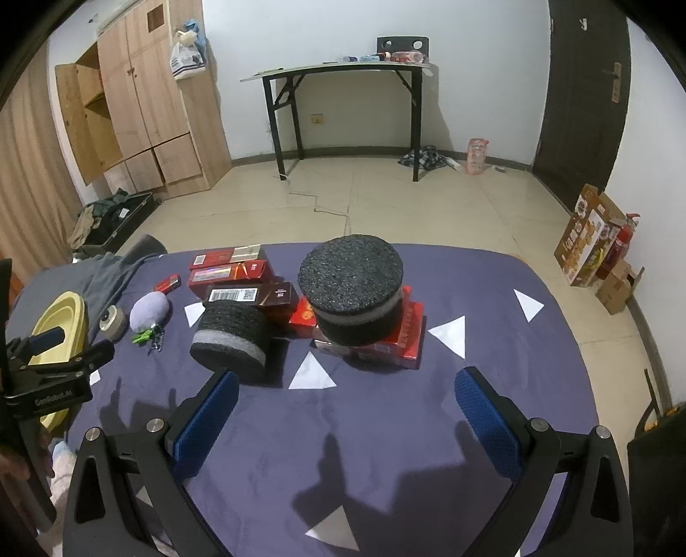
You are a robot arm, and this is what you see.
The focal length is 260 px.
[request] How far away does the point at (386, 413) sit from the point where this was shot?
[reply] around 20.6 cm
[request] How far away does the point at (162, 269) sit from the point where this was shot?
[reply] around 37.1 cm
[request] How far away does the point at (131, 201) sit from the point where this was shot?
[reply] around 144.5 cm
